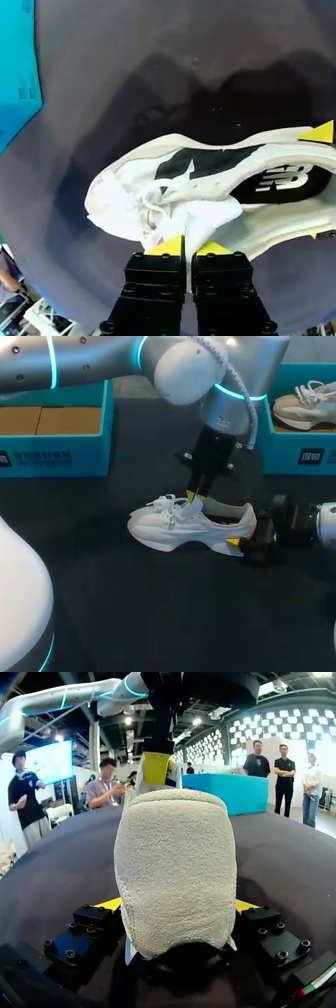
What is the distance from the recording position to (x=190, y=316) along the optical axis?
11.98 inches

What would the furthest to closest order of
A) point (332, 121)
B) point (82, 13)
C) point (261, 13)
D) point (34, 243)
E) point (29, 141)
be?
point (34, 243) > point (29, 141) > point (82, 13) > point (261, 13) > point (332, 121)

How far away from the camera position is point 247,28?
0.523 feet

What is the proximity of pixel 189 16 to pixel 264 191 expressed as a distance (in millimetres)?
212

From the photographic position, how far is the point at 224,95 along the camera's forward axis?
7.46 inches

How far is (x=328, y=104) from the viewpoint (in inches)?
6.07

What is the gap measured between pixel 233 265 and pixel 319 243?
22.8 centimetres

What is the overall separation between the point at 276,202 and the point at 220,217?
98 millimetres

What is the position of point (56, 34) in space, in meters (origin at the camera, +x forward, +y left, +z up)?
(0.226, 0.196, 0.217)

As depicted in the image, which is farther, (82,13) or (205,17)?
(82,13)

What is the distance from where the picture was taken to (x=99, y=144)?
24.9cm

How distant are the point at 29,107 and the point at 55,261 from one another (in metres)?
0.358

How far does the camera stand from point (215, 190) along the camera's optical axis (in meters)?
0.117

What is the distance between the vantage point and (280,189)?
0.546 ft

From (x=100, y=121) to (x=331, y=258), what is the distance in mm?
399

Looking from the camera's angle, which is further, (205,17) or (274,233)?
(205,17)

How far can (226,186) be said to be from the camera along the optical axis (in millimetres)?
114

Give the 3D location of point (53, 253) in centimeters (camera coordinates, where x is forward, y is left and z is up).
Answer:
(37.3, 27.9, -20.3)

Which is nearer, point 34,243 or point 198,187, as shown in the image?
point 198,187

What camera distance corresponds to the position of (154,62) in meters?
0.200

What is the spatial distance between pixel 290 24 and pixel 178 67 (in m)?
0.146

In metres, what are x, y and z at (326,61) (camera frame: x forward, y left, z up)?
(0.140, -0.178, 0.122)

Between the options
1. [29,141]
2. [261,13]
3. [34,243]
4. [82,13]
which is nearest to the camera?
[261,13]
